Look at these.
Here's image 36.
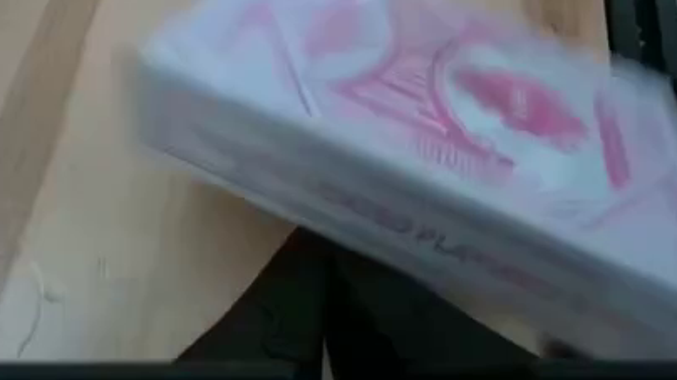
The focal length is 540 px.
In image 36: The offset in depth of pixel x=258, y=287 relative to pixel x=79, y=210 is -3.3 centimeters.
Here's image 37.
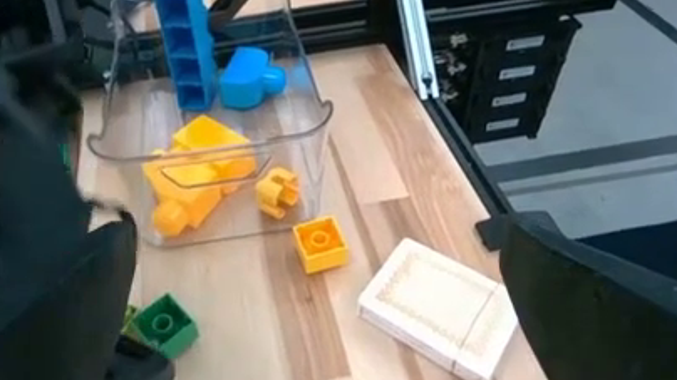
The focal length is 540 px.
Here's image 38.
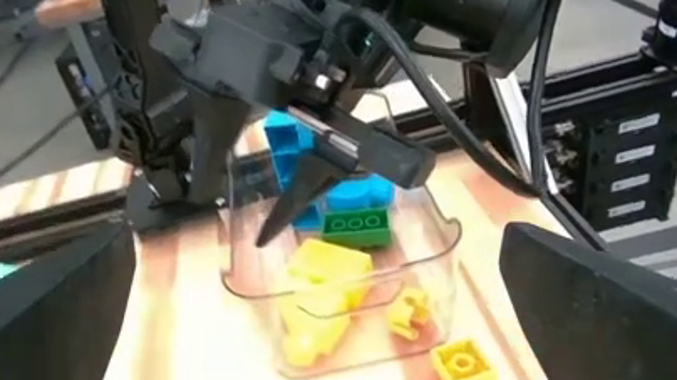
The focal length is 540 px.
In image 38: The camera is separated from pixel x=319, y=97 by 28.5 centimeters.
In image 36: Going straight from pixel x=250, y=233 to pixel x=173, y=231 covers 1.6 centimeters.
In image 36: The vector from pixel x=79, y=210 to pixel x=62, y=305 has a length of 2.0 centimeters.
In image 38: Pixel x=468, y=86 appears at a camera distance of 60.6 centimeters.
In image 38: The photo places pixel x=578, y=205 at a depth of 71.8 centimeters.
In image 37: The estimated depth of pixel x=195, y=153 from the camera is 35.2 centimeters.
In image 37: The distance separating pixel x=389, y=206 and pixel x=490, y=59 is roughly 31.3 centimeters.
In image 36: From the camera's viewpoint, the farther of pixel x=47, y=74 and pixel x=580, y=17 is pixel x=580, y=17.
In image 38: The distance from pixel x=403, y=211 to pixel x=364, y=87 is 27.2 centimeters.
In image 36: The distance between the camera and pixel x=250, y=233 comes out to 11.6 centimeters.
